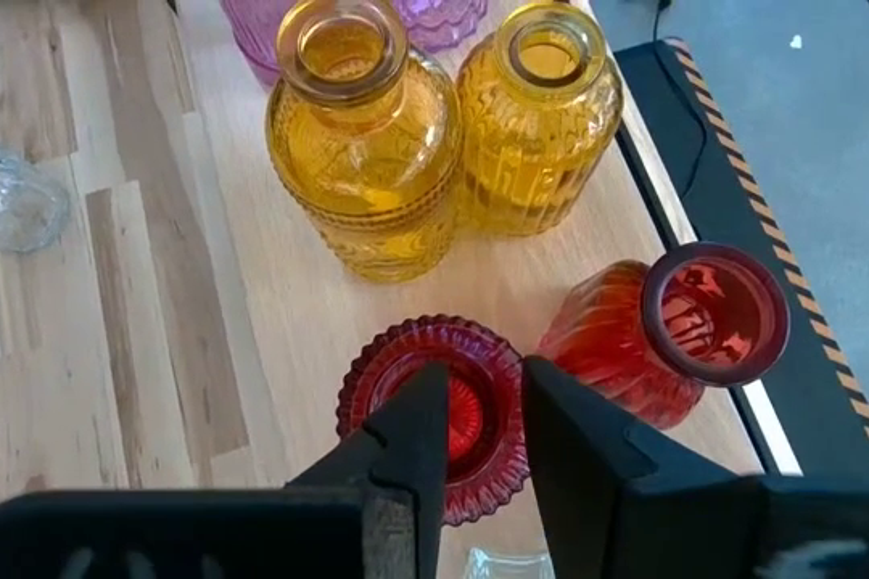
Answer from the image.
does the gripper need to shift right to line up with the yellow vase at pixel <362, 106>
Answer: No.
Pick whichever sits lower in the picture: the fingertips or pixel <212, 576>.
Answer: Pixel <212, 576>.
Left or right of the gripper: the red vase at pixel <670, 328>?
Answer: right
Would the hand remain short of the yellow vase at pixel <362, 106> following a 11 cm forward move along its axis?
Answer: No.
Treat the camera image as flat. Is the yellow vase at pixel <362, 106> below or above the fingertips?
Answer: Above.
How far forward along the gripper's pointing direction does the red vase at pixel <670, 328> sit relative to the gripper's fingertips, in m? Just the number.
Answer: 0.027
